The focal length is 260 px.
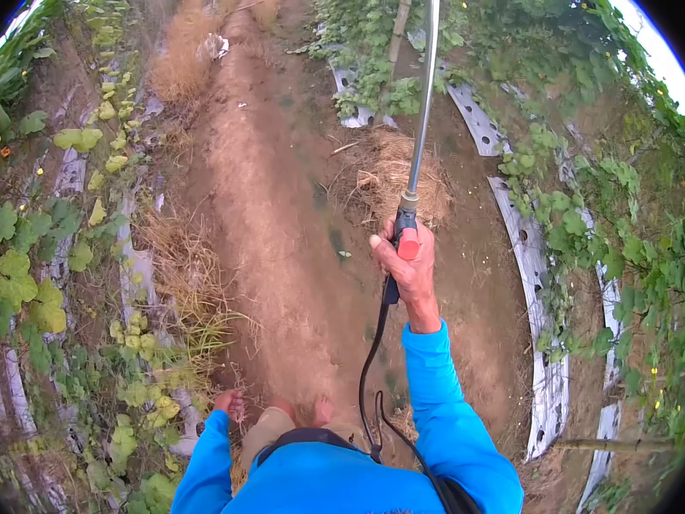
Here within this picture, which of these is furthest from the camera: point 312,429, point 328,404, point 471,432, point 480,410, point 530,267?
point 530,267

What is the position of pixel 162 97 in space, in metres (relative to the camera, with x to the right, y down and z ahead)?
(-2.104, -1.954, 2.147)

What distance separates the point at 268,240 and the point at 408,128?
169.9 cm

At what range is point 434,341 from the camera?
34.0 cm

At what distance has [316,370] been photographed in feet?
4.244

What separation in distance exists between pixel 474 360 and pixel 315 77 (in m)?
3.086

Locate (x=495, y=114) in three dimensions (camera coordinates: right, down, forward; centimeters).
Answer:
(178.3, -165.6, 232.9)

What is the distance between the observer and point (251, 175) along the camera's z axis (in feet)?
5.461

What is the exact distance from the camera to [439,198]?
1661 mm

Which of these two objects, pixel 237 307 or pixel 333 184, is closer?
pixel 237 307

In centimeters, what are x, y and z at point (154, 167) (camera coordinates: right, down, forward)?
(-168.2, -83.5, 183.3)

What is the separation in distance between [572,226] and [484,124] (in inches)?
63.23

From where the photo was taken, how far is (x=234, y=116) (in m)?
1.941

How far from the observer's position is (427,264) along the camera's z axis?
0.311 m

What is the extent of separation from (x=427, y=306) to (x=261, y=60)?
349.5cm

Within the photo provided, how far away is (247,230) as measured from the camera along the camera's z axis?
5.024ft

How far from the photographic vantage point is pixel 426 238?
1.023 ft

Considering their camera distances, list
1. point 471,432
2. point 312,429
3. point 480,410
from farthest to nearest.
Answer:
point 480,410 > point 312,429 > point 471,432

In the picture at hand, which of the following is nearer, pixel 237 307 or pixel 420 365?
pixel 420 365

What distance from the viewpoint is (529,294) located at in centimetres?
168.6

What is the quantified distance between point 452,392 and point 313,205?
5.447 feet

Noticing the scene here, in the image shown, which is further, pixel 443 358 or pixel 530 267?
pixel 530 267

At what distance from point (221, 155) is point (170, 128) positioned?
2.727ft
